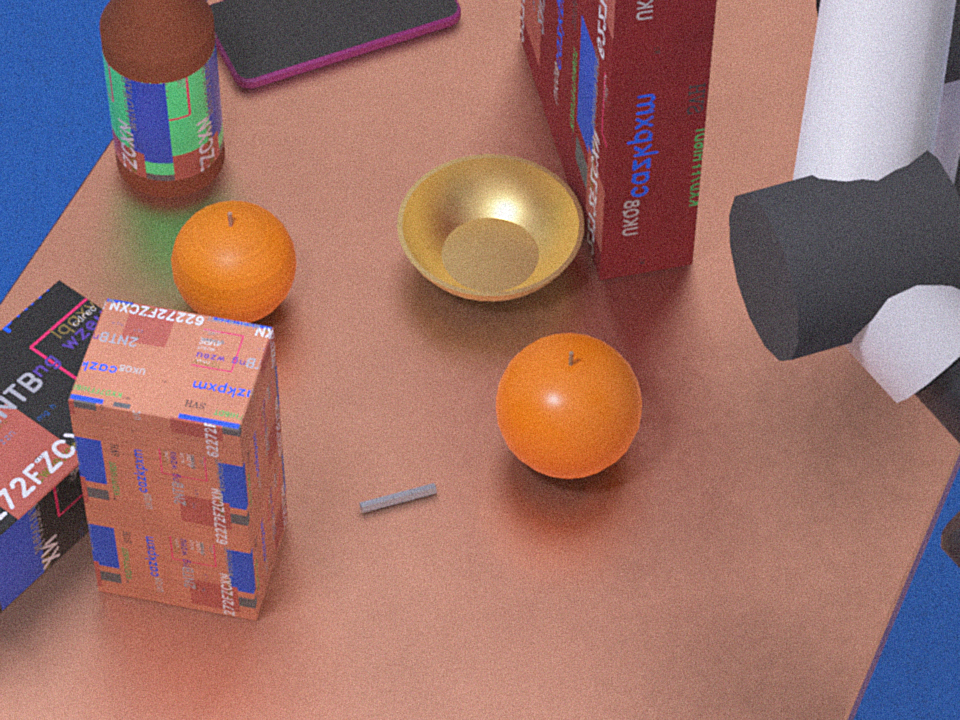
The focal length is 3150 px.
**Hey, which is nearer the camera, the phone at <316, 32> or the spot at pixel <217, 633>?
1: the spot at pixel <217, 633> 2: the phone at <316, 32>**
1: the spot at pixel <217, 633>

**ok so the box at <181, 457> and the bowl at <490, 226>, which one is further away from the camera in this shot
1: the bowl 2: the box**
1: the bowl

**How far off is the spot at pixel <217, 633> from the bowl at <490, 226>?
1: 0.2 meters 2: 0.3 meters**
2: 0.3 meters

